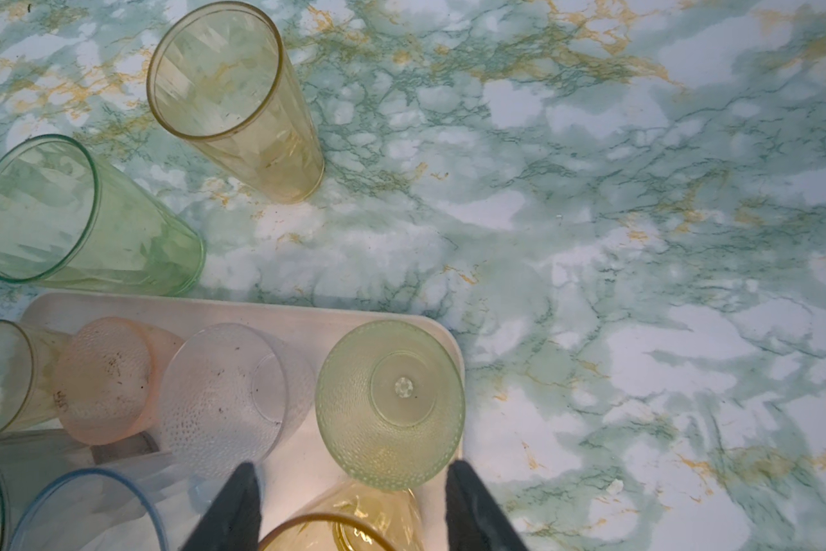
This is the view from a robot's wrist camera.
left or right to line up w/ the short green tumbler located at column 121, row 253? Left
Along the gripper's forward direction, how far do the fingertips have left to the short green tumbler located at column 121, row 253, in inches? 6.8 in
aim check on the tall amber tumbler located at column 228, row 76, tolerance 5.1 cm No
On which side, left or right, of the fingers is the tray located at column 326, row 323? Left
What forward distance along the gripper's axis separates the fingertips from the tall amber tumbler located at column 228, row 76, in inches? 9.4 in
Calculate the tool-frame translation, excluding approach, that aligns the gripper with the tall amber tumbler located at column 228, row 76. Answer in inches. Left: 3.0 in; up: 1.9 in
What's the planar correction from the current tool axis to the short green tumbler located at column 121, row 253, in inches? Left: 5.4 in; down: 1.6 in
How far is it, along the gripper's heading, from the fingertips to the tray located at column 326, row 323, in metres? 0.207 m
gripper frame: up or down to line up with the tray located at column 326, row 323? Down
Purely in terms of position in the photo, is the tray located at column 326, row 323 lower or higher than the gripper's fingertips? Higher
